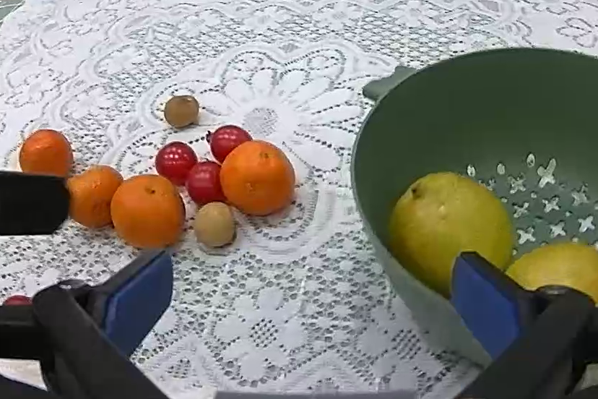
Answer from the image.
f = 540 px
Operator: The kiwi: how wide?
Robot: Something like 2.7 cm.
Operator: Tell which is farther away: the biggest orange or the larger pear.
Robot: The biggest orange is further away.
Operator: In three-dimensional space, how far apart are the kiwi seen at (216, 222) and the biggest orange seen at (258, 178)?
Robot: My estimate is 3.7 cm.
